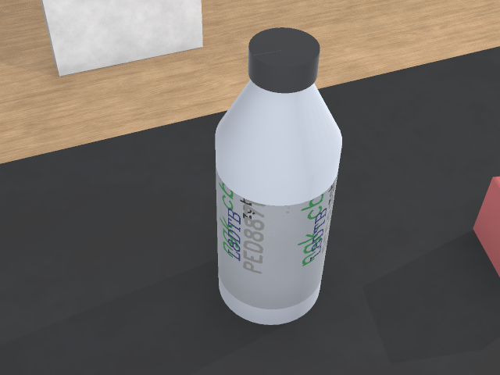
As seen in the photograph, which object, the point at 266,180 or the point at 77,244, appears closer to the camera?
the point at 266,180

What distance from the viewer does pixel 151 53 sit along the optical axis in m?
1.65

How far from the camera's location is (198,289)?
1.272 ft

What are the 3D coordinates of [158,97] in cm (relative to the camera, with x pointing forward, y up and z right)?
(154.4, 21.0, -21.2)

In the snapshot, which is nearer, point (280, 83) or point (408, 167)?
point (280, 83)

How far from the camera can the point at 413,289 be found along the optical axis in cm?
39.1

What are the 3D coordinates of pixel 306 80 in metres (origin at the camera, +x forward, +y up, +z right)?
(0.276, 0.044, 0.024)

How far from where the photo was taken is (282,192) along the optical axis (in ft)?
0.97

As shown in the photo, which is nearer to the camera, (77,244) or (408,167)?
(77,244)

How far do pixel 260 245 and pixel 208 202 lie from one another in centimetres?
11.9

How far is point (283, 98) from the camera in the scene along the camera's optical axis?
281 mm

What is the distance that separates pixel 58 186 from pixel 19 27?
56.90 inches

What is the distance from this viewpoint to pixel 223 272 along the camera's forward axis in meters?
0.36

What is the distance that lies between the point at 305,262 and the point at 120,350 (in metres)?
0.11

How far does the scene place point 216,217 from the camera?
0.43 meters

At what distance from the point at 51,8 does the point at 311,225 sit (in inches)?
51.45

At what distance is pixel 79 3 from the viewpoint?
1.49m
